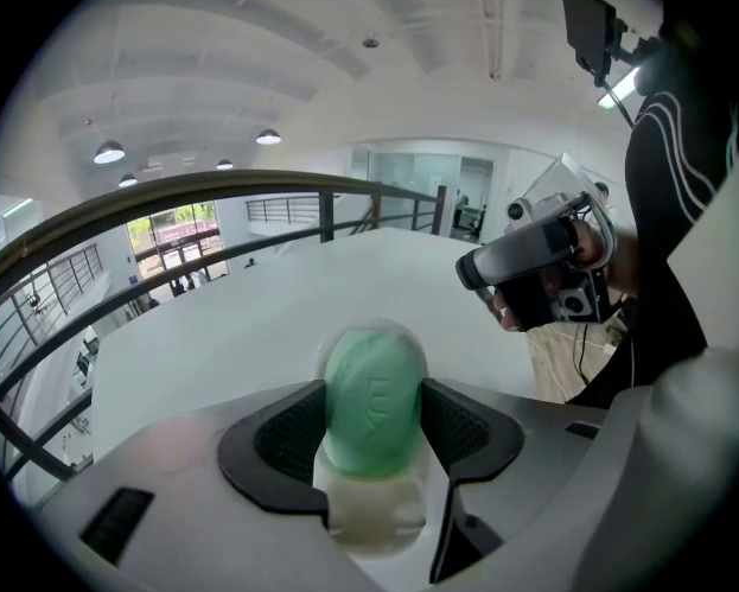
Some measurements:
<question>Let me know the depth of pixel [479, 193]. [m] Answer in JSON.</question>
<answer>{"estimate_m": 4.81}</answer>
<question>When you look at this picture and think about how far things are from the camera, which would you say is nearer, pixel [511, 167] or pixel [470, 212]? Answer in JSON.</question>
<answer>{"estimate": "pixel [511, 167]"}</answer>
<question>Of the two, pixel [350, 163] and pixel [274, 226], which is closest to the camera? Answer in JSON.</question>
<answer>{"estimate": "pixel [350, 163]"}</answer>
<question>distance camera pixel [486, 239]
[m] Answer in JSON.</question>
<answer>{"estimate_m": 4.69}</answer>
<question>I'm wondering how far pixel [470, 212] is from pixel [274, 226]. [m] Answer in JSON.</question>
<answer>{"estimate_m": 7.09}</answer>
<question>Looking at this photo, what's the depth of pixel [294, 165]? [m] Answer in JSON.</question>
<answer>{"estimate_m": 4.35}</answer>
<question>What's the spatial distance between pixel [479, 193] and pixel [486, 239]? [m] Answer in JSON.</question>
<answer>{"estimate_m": 1.61}</answer>
